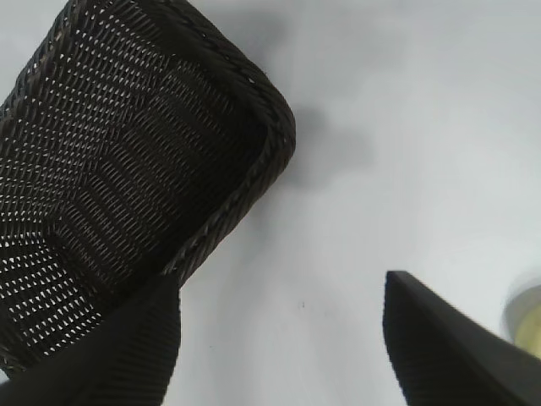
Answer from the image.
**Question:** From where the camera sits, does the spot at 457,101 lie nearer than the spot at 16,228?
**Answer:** Yes

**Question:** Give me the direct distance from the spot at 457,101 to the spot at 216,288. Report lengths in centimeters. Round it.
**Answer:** 24 centimeters

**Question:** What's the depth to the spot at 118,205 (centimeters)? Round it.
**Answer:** 40 centimeters

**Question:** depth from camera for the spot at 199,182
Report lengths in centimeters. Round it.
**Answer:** 38 centimeters

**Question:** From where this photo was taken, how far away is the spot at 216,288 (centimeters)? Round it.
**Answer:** 36 centimeters

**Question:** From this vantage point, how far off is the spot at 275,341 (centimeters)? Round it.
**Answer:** 34 centimeters

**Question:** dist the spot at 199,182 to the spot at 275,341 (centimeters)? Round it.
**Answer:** 15 centimeters

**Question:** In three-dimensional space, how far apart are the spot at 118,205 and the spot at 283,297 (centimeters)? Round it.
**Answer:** 18 centimeters

